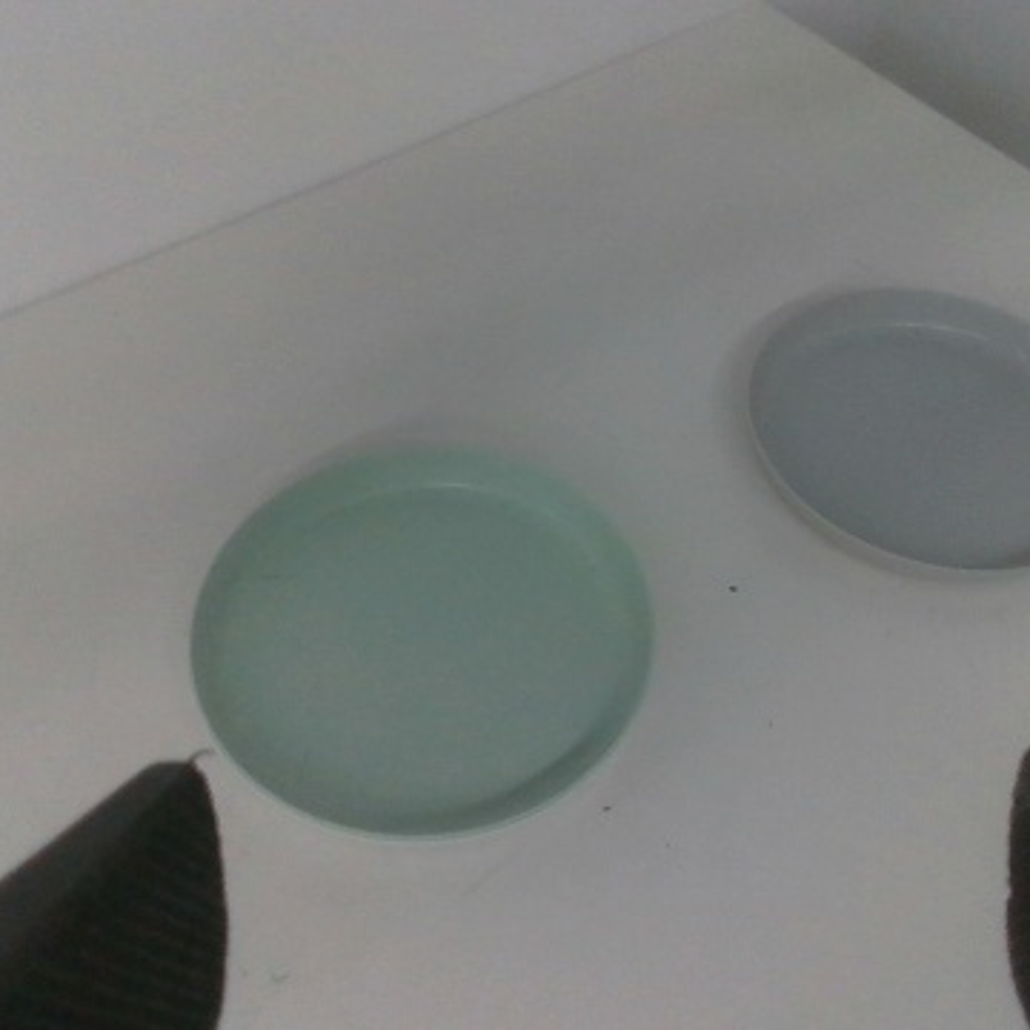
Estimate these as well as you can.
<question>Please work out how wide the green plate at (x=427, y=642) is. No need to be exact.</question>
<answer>19 cm</answer>
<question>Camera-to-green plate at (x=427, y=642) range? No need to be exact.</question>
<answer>56 cm</answer>
